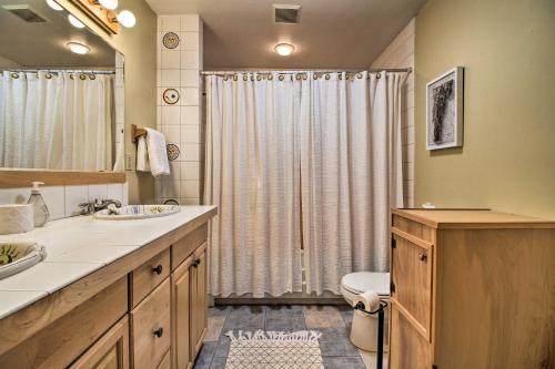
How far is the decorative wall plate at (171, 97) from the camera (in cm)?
215.4
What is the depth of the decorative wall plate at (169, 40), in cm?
214.6
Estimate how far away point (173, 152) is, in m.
2.164
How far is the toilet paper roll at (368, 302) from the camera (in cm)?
116.2
